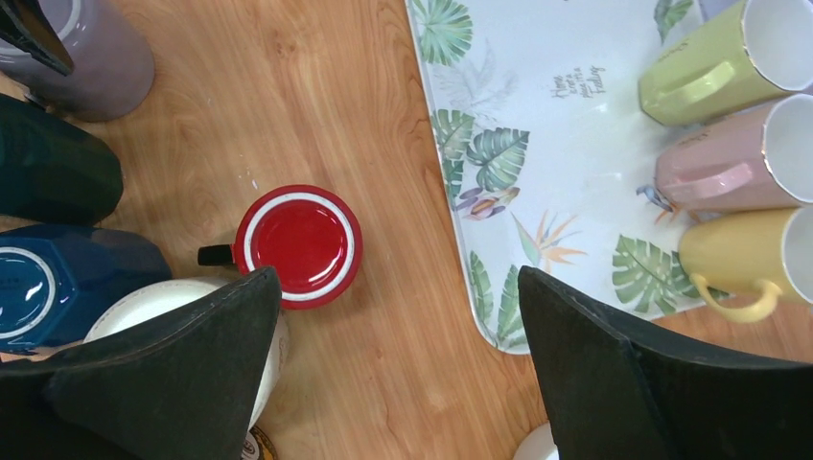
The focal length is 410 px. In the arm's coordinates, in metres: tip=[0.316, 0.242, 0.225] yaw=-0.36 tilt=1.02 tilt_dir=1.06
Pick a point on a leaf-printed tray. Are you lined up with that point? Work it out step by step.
Leaf-printed tray: at (551, 144)
Where the gripper would land, going straight down: (352, 278)
Error right in the image ≈ 0.194 m
Error up in the image ≈ 0.124 m
Image right, in the arm's axes = (cos(yaw), sin(yaw)) = (cos(-0.36), sin(-0.36)) = (0.936, -0.352)
Image up, in the arm's axes = (-sin(yaw), cos(yaw)) = (0.352, 0.936)
Move = error right × image right + error up × image up = 0.194 × (0.936, -0.352) + 0.124 × (0.352, 0.936) = (0.225, 0.048) m
Goal = tip + move = (0.316, 0.242) + (0.225, 0.048) = (0.541, 0.290) m
Distance to move = √(0.225² + 0.048²) = 0.230 m
Lined up (within 0.02 m)? 0.230 ≥ 0.02, so no
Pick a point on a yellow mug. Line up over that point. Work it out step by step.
Yellow mug: at (740, 62)
Where the gripper would land, going straight down: (352, 278)
Error right in the image ≈ 0.282 m
Error up in the image ≈ 0.155 m
Image right, in the arm's axes = (cos(yaw), sin(yaw)) = (cos(-0.36), sin(-0.36)) = (0.936, -0.352)
Image up, in the arm's axes = (-sin(yaw), cos(yaw)) = (0.352, 0.936)
Move = error right × image right + error up × image up = 0.282 × (0.936, -0.352) + 0.155 × (0.352, 0.936) = (0.319, 0.046) m
Goal = tip + move = (0.316, 0.242) + (0.319, 0.046) = (0.635, 0.288) m
Distance to move = √(0.319² + 0.046²) = 0.322 m
Lined up before the move (within 0.02 m)? 0.322 ≥ 0.02, so no
